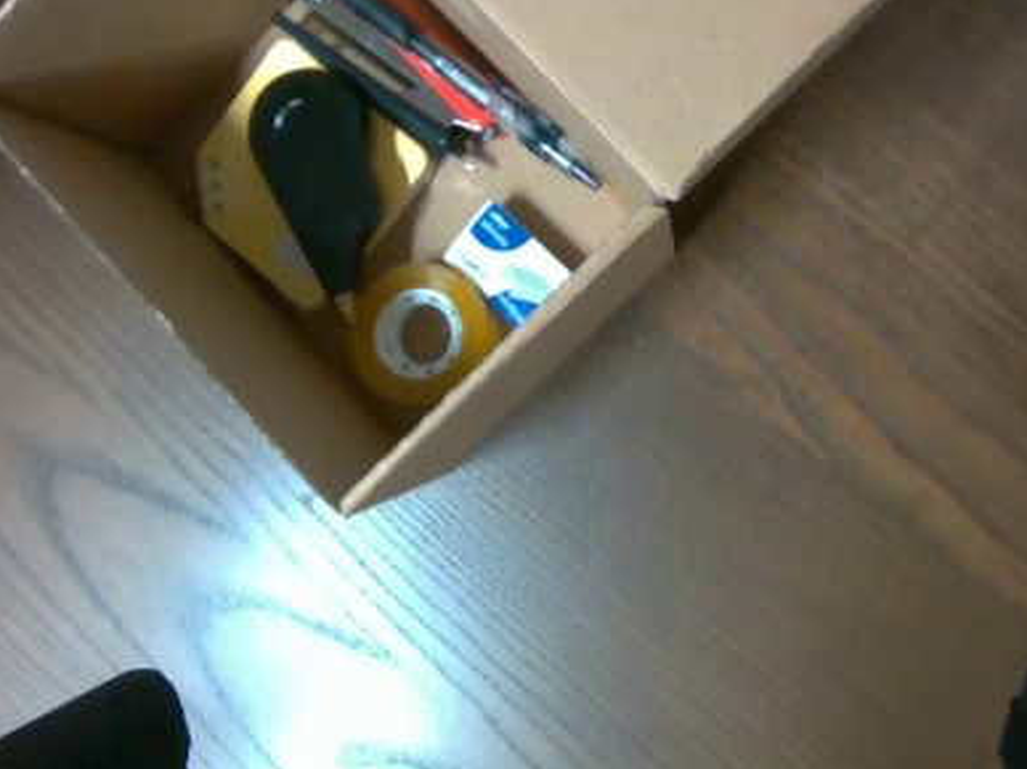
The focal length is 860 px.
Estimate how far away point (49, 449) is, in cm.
38.3
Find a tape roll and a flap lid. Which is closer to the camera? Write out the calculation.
Tape roll: pixel (415, 293), depth ≈ 33.1 cm
Flap lid: pixel (675, 38), depth ≈ 23.3 cm
Comparison: 23.3 < 33.1
Answer: flap lid
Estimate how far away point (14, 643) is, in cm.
39.1
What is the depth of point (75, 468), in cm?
38.1
